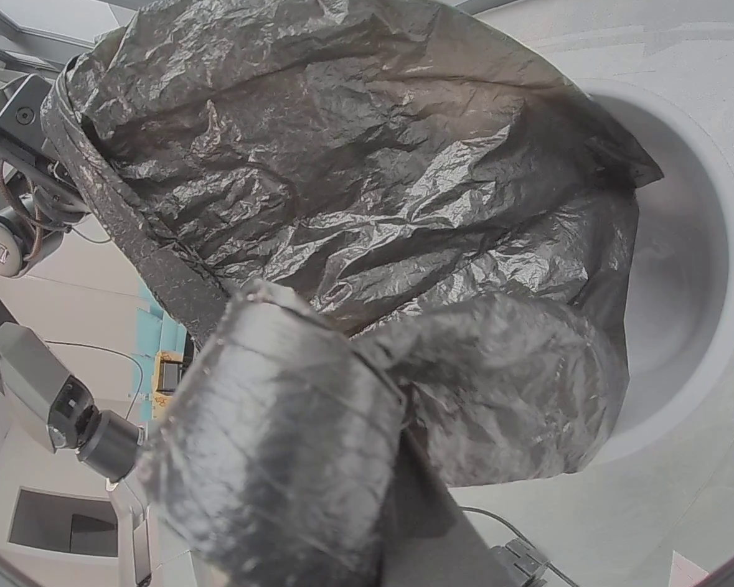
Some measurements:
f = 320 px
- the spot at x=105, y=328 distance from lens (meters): 3.21
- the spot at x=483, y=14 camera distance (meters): 0.48
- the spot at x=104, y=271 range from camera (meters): 3.30
